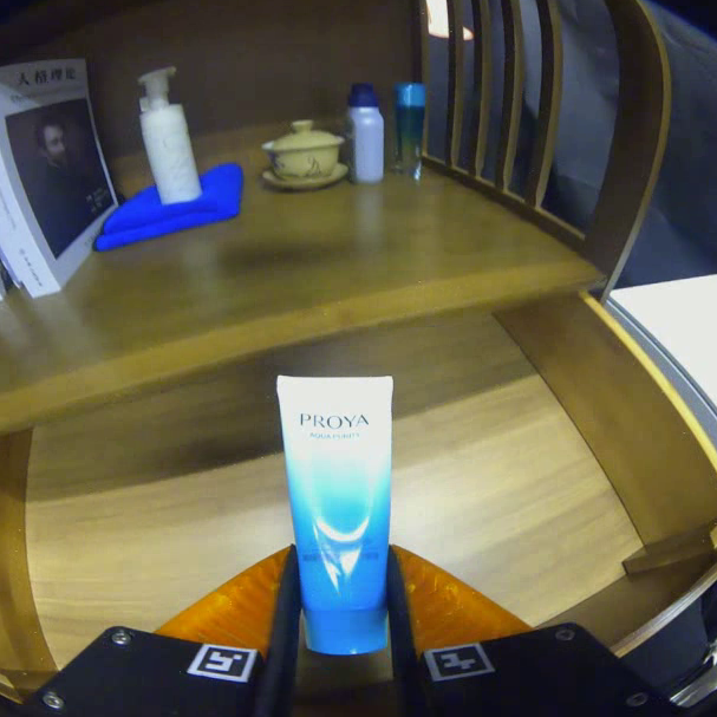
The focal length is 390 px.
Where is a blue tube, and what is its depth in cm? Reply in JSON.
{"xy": [333, 408], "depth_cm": 11.7}
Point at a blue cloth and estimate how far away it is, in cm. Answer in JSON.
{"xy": [144, 219], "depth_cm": 28.3}
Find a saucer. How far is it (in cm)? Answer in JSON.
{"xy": [301, 183], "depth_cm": 32.3}
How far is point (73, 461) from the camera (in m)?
0.270
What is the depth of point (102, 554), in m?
0.223
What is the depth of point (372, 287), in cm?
22.6
